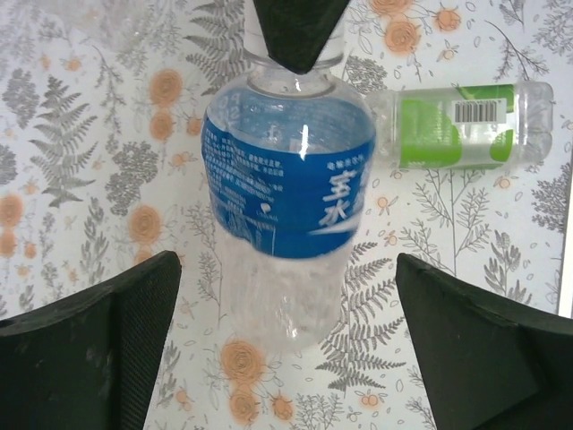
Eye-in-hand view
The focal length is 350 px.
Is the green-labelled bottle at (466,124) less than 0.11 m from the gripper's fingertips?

no

